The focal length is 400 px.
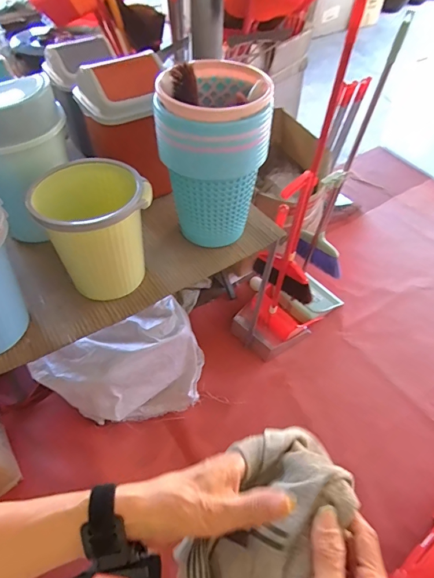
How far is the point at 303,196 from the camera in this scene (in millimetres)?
1219

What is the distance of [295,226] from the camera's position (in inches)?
51.74

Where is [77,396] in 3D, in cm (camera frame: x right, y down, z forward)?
(-45.6, 35.2, 130.4)

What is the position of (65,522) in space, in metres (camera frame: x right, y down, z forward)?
(-0.127, 0.196, 0.334)

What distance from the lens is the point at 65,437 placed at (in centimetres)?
146.2

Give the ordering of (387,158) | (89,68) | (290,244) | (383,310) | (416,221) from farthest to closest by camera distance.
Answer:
(387,158) > (416,221) > (383,310) > (290,244) > (89,68)

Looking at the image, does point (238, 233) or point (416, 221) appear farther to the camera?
point (416, 221)

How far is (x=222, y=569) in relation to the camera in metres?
0.376

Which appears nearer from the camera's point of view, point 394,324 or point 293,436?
point 293,436

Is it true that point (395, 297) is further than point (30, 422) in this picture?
Yes

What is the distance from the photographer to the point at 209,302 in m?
1.857

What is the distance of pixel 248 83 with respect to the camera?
932 millimetres

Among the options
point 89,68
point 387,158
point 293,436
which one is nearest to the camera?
point 293,436

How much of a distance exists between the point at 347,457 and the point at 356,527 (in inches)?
47.82

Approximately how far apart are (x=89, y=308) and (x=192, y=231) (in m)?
0.335

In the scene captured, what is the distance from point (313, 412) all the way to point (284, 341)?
0.305 meters

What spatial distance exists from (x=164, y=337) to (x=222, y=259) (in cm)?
43.6

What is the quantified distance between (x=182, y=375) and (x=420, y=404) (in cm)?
91.4

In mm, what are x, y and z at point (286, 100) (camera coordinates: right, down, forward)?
(341, -933, 1965)

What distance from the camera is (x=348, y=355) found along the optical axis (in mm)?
1657

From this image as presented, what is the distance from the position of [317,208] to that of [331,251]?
27.7cm

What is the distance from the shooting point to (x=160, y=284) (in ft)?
3.233

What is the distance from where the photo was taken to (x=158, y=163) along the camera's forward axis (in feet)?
3.698
